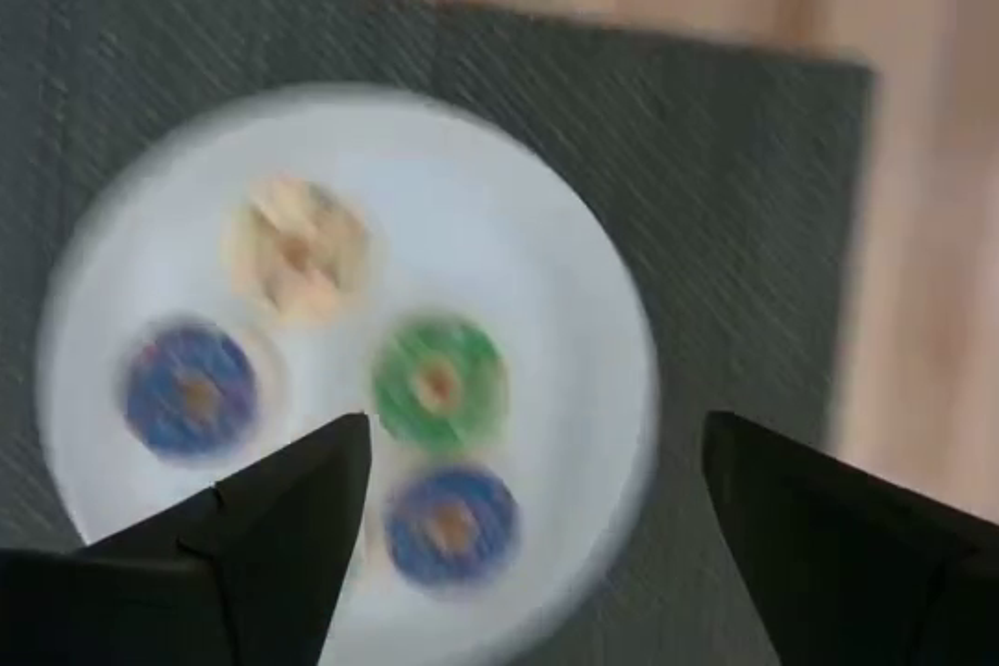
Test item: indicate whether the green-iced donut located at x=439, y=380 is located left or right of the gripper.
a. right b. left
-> b. left
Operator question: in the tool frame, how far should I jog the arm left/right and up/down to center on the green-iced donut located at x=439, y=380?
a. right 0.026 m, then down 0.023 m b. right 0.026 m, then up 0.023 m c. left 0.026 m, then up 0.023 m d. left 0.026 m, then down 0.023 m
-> d. left 0.026 m, then down 0.023 m
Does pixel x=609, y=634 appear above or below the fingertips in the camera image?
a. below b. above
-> a. below
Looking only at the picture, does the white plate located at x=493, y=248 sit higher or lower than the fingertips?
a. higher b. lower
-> a. higher
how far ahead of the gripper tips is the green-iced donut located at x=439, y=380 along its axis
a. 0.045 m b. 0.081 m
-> b. 0.081 m
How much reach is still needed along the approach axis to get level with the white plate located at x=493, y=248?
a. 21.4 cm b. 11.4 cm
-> b. 11.4 cm
